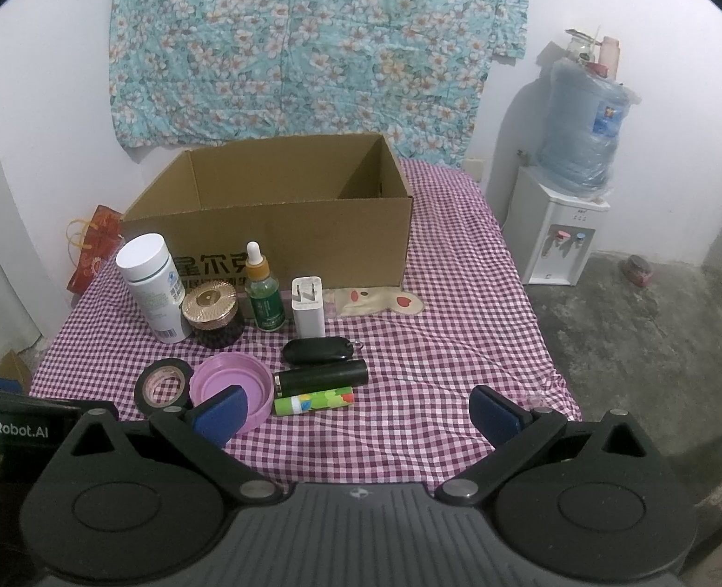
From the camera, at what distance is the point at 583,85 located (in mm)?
689

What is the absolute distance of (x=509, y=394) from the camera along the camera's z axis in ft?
0.93

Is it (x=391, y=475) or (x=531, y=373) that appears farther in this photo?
(x=531, y=373)

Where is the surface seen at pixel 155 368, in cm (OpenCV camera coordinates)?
(-19.5, 6.9, 28.2)

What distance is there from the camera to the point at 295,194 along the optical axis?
0.52 meters

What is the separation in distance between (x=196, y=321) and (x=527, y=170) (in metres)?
1.11

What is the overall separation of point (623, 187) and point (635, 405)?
883mm

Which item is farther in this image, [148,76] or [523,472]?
[148,76]

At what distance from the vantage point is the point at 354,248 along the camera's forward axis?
34.8 cm

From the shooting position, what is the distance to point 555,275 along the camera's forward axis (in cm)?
111.4

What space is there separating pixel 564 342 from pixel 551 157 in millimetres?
578

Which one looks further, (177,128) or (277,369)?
(177,128)

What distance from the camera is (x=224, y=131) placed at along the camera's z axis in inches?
39.35

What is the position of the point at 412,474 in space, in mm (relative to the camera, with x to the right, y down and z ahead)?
(38, 132, 228)

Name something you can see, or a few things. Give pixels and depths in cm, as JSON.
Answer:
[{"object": "white charger", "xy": [308, 306], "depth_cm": 30.1}, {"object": "open cardboard box", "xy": [287, 230], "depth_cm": 32.7}, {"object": "green tube", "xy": [313, 402], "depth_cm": 26.7}, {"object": "pink lid", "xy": [234, 370], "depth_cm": 29.1}, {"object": "gold-lidded jar", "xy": [213, 311], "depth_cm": 30.0}, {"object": "black tape roll", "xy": [162, 386], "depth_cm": 27.7}]

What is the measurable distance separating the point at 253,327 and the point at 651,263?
1828mm

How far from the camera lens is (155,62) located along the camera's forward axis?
2.635ft

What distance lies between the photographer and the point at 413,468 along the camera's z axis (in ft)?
0.76
